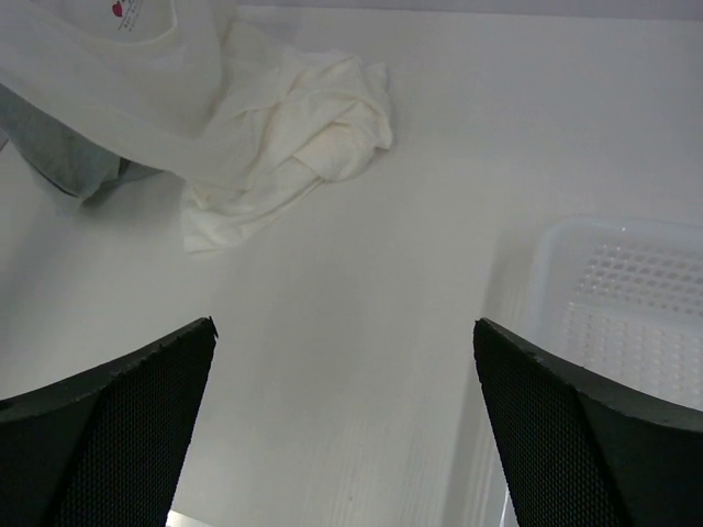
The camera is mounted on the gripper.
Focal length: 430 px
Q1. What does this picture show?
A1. A gripper with two dark textured fingers is above a white surface with some crumpled cloths or clothing at the upper left and a white perforated basket at the right.

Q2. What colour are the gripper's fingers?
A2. The gripper's fingers are black.

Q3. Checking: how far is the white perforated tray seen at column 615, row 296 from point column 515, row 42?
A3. Approximately 37.9 cm.

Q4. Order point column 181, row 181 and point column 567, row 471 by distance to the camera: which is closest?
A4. Point column 567, row 471 is nearer the lens.

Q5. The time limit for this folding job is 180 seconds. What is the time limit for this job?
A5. 180 seconds

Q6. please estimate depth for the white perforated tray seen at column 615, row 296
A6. It's about 39.6 cm away.

